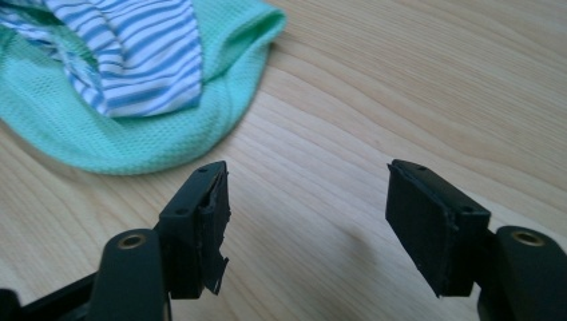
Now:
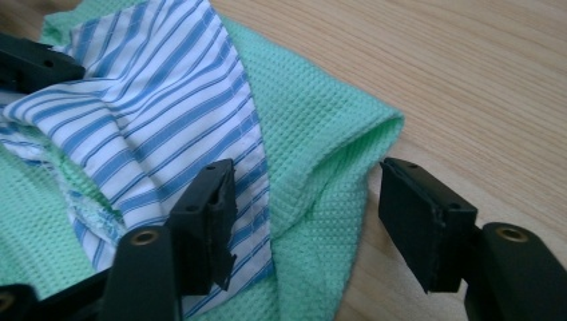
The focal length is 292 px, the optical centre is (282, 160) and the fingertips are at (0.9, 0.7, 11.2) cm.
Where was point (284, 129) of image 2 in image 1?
[211, 23]
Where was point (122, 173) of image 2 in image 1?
[101, 36]
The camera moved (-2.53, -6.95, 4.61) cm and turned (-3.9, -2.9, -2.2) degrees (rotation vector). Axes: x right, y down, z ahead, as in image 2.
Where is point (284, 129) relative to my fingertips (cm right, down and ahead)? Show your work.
Same point in image 1: (211, 23)
Lens distortion: small
With the camera's turn undone = (211, 23) rotated by (3.9, 2.9, 2.2) degrees = (230, -3)
Parallax in y = -3 - 129 = -132 px
Pixels from centre = -3 - 160 = -163 px
Depth = (focal length * move down - pixels from centre * move ahead) / parallax = (292 * (-6.95) - (-163) * 4.61) / (-132) = (-2029.4 - (-751.43)) / (-132) = -1277.97 / (-132) = 9.7 cm
Right of the camera = (x - centre x) * depth / focal length = (284 - 282) * 9.7 / 292 = 0.1 cm
Down from the camera = (y - centre y) * depth / focal length = (129 - 160) * 9.7 / 292 = -1.0 cm
Offset = (right, down, depth) - fingertips = (0.1, -1.0, 9.7) - (0.9, 0.7, 11.2) = (-0.8, -1.7, -1.5) cm
Between the fingers? no
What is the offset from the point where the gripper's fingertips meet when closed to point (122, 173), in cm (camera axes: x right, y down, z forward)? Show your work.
Same point in image 1: (101, 36)
Lens distortion: small
With the camera's turn undone = (101, 36) rotated by (3.9, 2.9, 2.2) degrees = (121, 9)
Parallax in y = 9 - 173 = -164 px
Pixels from centre = 9 - 160 = -151 px
Depth = (focal length * move down - pixels from centre * move ahead) / parallax = (292 * (-6.95) - (-151) * 4.61) / (-164) = (-2029.4 - (-696.11)) / (-164) = -1333.29 / (-164) = 8.1 cm
Right of the camera = (x - centre x) * depth / focal length = (122 - 282) * 8.1 / 292 = -4.4 cm
Down from the camera = (y - centre y) * depth / focal length = (173 - 160) * 8.1 / 292 = 0.4 cm
Offset = (right, down, depth) - fingertips = (-4.4, 0.4, 8.1) - (0.9, 0.7, 11.2) = (-5.3, -0.3, -3.1) cm
Between the fingers? no
